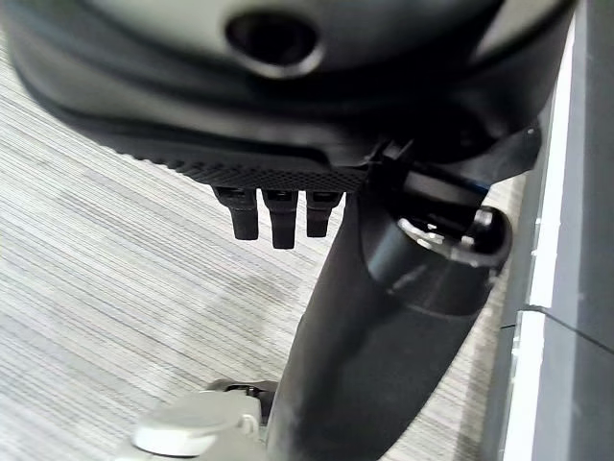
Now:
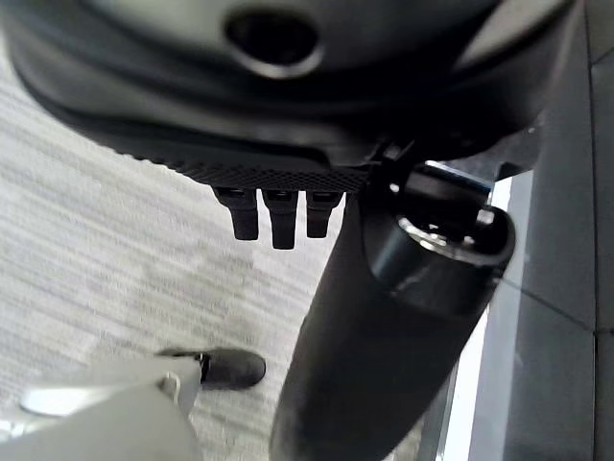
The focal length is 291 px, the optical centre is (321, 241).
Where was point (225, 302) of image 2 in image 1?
[273, 336]
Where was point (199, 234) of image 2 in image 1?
[250, 271]
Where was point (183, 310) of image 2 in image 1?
[235, 343]
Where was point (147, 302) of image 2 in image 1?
[204, 334]
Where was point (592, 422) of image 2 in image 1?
out of view
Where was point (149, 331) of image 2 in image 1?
[204, 362]
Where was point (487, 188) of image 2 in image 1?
on the gripper
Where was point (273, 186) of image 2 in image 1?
on the gripper
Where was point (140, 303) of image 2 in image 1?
[198, 334]
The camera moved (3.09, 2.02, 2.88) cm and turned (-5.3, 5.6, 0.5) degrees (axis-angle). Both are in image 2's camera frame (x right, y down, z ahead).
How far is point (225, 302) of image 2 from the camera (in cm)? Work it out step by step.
In image 1: (273, 336)
Lens distortion: small
Corrected for the turn = (273, 336) rotated by (5.3, -5.6, -0.5) degrees = (246, 309)
Parallax in x = 246 - 225 = 21 px
Pixels from centre = 246 - 321 = -75 px
Depth = (focal length * move right - pixels from centre * move ahead) / parallax = (291 * 3.09 - (-75) * 2.88) / 21 = (899.19 - (-216)) / 21 = 1115.19 / 21 = 53.1 cm
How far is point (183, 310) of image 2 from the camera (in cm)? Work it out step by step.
In image 1: (235, 343)
Lens distortion: small
Corrected for the turn = (235, 343) rotated by (5.3, -5.6, -0.5) degrees = (207, 317)
Parallax in x = 207 - 183 = 24 px
Pixels from centre = 207 - 321 = -114 px
Depth = (focal length * move right - pixels from centre * move ahead) / parallax = (291 * 3.09 - (-114) * 2.88) / 24 = (899.19 - (-328.32)) / 24 = 1227.51 / 24 = 51.1 cm
